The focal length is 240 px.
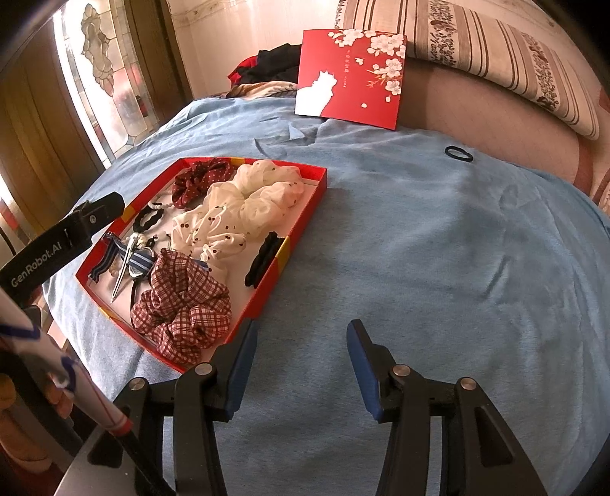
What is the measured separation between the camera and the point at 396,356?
0.525 feet

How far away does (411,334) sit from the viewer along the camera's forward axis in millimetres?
170

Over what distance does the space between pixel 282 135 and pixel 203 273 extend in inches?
14.01

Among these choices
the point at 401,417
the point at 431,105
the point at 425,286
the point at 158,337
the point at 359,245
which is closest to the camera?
the point at 401,417

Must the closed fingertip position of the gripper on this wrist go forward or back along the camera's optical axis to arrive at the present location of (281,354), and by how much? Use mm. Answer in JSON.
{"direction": "forward", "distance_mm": 41}

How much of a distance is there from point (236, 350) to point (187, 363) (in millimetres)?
101

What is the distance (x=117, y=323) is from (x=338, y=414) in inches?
7.99

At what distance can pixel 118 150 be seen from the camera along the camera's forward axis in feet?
2.362

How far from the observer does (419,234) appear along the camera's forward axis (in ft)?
0.747

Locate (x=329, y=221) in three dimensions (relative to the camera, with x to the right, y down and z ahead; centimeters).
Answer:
(3.1, -4.6, 25.3)

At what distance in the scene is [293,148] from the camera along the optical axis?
34.5cm

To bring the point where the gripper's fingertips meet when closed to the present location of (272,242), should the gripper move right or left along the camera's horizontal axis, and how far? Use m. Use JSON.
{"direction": "left", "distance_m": 0.026}

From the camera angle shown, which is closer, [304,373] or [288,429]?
[288,429]

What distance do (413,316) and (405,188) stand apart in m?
0.177

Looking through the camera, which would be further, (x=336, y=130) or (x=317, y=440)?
(x=336, y=130)

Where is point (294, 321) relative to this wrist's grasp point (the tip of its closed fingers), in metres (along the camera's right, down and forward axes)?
(-0.006, 0.011, 0.057)

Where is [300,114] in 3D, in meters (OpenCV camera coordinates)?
(-0.002, -0.345, 0.465)

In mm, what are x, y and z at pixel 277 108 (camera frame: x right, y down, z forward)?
(-61, -392, 498)

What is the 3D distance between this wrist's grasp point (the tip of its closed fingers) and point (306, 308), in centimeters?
6.5

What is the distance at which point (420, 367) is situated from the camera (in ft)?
0.498

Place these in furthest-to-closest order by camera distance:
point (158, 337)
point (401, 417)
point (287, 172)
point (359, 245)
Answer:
point (287, 172) > point (359, 245) > point (158, 337) > point (401, 417)

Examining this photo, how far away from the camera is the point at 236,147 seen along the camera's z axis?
377mm

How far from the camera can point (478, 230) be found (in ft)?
0.726

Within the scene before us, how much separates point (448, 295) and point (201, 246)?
0.234 meters

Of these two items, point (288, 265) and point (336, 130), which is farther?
point (336, 130)

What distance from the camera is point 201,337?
0.509 ft

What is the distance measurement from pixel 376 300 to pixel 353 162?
0.218 m
